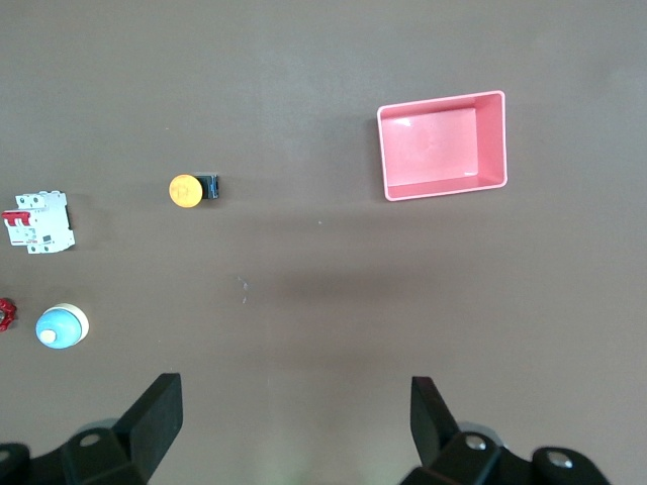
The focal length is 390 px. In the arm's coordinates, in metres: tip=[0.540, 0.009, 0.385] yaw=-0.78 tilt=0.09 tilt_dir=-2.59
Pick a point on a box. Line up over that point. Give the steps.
Box: pixel (446, 188)
Going straight down, the gripper lands at: (321, 229)
Error right in the picture ~ 0.159 m
Error up in the picture ~ 0.058 m
Picture right, in the arm's axes = (cos(yaw), sin(yaw)) = (cos(-0.78), sin(-0.78)) = (0.711, -0.703)
Picture up, in the arm's axes = (-sin(yaw), cos(yaw)) = (0.703, 0.711)
Move = error right * picture right + error up * picture up = 0.159 * (0.711, -0.703) + 0.058 * (0.703, 0.711) = (0.154, -0.071) m
New position = tip + move = (0.540, 0.009) + (0.154, -0.071) = (0.694, -0.062) m
Distance to move = sqrt(0.154**2 + (-0.071)**2) = 0.170 m
Lined up before the move (within 0.02 m)? 0.170 >= 0.02, so no
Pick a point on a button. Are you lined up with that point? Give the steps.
Button: pixel (184, 190)
Going straight down, the gripper lands at: (321, 229)
Error right in the picture ~ -0.159 m
Error up in the picture ~ 0.061 m
Picture right, in the arm's axes = (cos(yaw), sin(yaw)) = (cos(-0.78), sin(-0.78)) = (0.711, -0.703)
Picture up, in the arm's axes = (-sin(yaw), cos(yaw)) = (0.703, 0.711)
Move = error right * picture right + error up * picture up = -0.159 * (0.711, -0.703) + 0.061 * (0.703, 0.711) = (-0.070, 0.155) m
New position = tip + move = (0.540, 0.009) + (-0.070, 0.155) = (0.470, 0.164) m
Distance to move = sqrt((-0.070)**2 + 0.155**2) = 0.170 m
Lined up (within 0.02 m)? 0.170 >= 0.02, so no
